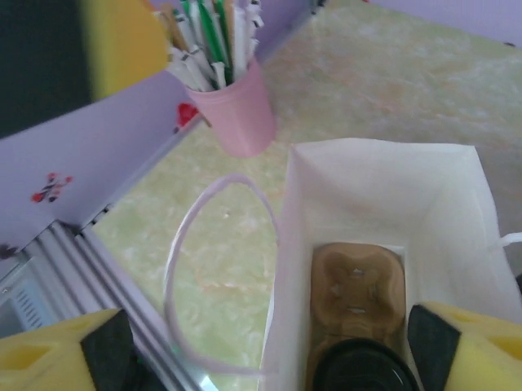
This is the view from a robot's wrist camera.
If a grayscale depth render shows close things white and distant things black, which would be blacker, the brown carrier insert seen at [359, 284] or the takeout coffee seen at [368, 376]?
the brown carrier insert

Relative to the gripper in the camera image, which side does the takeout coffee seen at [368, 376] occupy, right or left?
right

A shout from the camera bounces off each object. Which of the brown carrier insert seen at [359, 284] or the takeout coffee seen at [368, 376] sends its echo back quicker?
the takeout coffee

